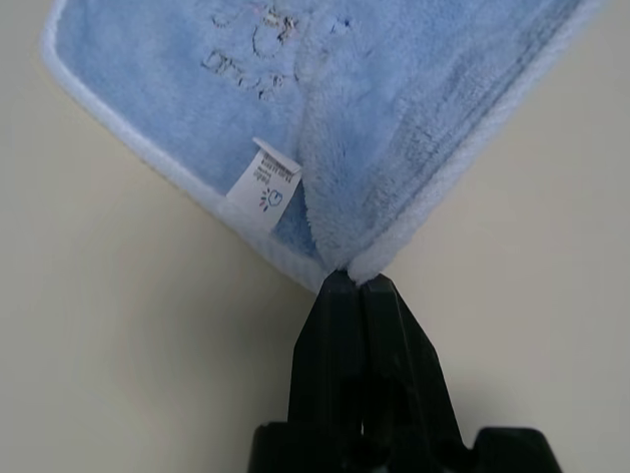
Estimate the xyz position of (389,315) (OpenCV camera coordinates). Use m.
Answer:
(0.016, 0.017, 0.087)

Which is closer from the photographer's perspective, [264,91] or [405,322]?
[405,322]

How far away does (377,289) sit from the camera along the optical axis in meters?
0.098

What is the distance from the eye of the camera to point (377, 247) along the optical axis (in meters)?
0.112

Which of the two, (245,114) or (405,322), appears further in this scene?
(245,114)

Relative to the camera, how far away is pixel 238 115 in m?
0.146

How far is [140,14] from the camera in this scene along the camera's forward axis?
15.7 cm

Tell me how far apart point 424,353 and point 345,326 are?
0.056 ft

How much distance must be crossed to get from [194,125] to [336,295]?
92mm

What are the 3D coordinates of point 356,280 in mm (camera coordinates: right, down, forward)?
(11, 12, 107)

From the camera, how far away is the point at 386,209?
0.122 meters

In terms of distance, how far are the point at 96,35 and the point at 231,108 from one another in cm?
6.8

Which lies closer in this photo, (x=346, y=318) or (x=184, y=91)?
(x=346, y=318)

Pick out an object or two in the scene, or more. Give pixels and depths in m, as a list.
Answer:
- small white tag [262, 184]: 0.139 m

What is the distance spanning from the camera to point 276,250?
0.444 ft

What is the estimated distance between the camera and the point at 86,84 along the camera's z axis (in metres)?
0.158

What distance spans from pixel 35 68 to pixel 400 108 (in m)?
0.157

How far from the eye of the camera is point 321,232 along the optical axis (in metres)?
0.128
